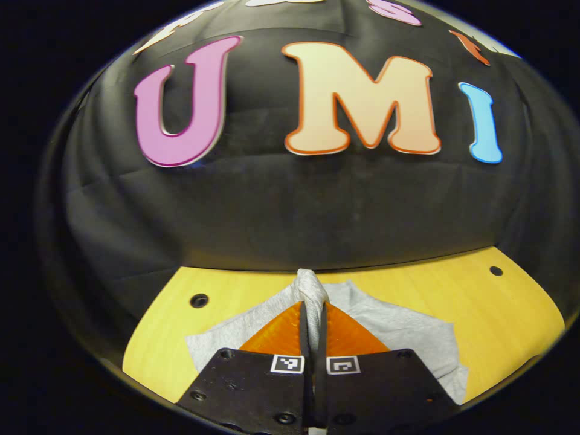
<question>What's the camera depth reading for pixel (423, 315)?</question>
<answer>0.273 m</answer>
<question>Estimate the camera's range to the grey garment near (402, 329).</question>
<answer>0.261 m</answer>
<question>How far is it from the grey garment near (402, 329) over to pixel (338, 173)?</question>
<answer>0.375 m</answer>
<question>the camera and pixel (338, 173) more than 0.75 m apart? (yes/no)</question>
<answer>No</answer>
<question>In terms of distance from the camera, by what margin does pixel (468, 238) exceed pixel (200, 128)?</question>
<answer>0.088 m</answer>
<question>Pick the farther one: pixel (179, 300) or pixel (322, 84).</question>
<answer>Pixel (179, 300)</answer>
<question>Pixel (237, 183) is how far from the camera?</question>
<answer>0.383 m</answer>
